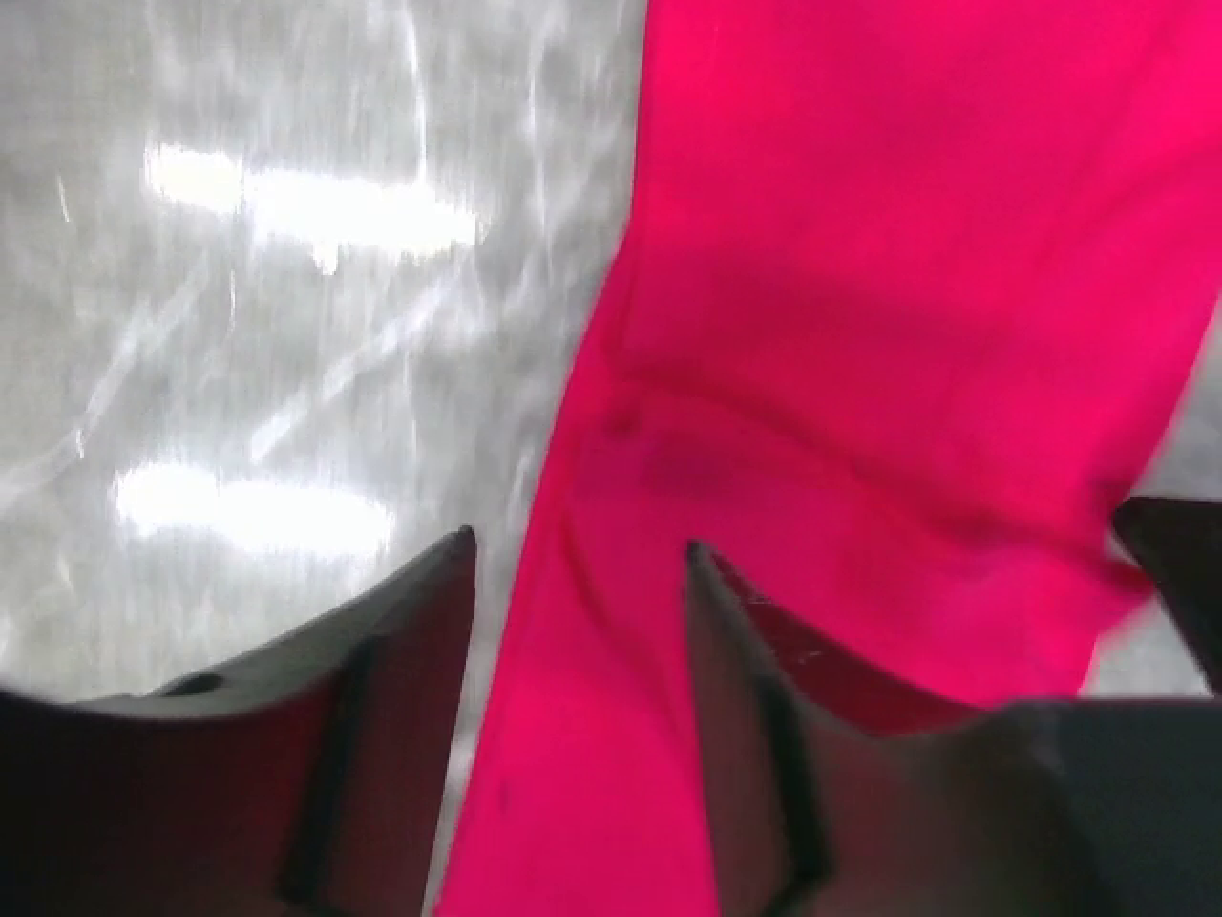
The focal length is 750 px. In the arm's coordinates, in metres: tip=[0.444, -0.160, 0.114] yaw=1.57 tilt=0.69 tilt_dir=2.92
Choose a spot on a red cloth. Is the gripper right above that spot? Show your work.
Red cloth: at (892, 339)
Going straight down, the gripper lands at: (537, 454)
Error right in the picture ≈ 0.116 m
Error up in the picture ≈ 0.038 m
Picture right, in the arm's axes = (cos(yaw), sin(yaw)) = (cos(1.57), sin(1.57)) = (0.001, 1.000)
Picture up, in the arm's axes = (-sin(yaw), cos(yaw)) = (-1.000, 0.001)
Move = error right × picture right + error up × picture up = 0.116 × (0.001, 1.000) + 0.038 × (-1.000, 0.001) = (-0.038, 0.116) m
Target = tip + move = (0.444, -0.160) + (-0.038, 0.116) = (0.406, -0.044) m
Length of the move = √((-0.038)² + 0.116²) = 0.122 m
Lined up (within 0.02 m)? 0.122 ≥ 0.02, so no
